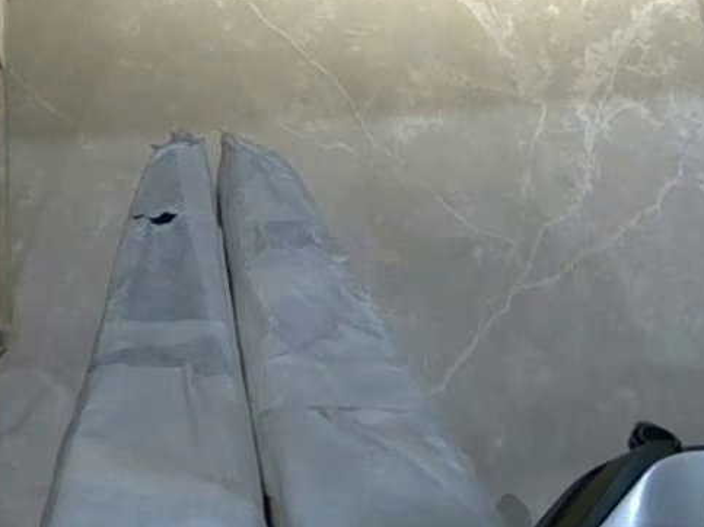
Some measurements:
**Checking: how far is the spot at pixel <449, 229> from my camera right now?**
72.9 centimetres

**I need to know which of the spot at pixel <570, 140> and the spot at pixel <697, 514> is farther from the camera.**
the spot at pixel <570, 140>

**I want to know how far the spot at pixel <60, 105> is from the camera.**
69.4 centimetres

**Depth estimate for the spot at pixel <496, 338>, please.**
70.9 centimetres

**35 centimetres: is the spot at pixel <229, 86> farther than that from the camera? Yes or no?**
yes

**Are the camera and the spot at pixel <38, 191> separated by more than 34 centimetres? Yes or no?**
yes

